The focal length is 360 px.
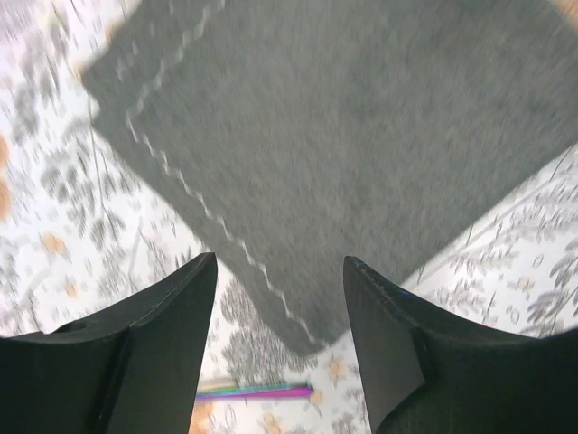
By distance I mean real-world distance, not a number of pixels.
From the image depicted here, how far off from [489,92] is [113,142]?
256mm

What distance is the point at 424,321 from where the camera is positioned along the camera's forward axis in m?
0.080

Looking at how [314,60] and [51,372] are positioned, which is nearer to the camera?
[51,372]

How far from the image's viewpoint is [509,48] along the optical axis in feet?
0.663

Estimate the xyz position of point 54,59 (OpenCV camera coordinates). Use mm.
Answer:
(-171, -121, 263)

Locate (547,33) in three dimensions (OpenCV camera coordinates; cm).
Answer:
(14.8, -10.4, 19.5)

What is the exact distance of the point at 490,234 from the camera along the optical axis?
0.742 feet

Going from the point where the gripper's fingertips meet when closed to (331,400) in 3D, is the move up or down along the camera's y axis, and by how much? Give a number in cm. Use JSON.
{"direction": "down", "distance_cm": 11.8}

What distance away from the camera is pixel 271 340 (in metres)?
0.267

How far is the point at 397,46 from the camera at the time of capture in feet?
0.701

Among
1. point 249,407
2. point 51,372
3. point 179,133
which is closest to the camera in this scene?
point 51,372

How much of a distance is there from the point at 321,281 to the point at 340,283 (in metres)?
0.013

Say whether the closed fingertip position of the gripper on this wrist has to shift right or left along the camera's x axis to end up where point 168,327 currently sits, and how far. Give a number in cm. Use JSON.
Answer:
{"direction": "left", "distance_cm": 2.8}

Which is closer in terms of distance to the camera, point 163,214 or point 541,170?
point 541,170

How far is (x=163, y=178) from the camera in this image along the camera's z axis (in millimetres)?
262

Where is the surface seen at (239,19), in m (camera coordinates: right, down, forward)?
(-0.028, -0.133, 0.234)

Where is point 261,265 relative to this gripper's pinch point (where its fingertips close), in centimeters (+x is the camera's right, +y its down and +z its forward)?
(-1.3, 1.5, 10.9)

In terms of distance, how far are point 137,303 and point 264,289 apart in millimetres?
174

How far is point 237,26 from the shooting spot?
23.5 cm

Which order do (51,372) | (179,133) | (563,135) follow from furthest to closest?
(179,133), (563,135), (51,372)

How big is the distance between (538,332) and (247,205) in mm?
212

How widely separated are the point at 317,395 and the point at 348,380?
0.027 meters

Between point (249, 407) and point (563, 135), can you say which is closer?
point (563, 135)

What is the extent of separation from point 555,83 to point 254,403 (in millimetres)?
294

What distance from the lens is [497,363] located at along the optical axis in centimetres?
4.5

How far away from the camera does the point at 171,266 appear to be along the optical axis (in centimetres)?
27.2

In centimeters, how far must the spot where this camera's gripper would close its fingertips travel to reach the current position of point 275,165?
11.0
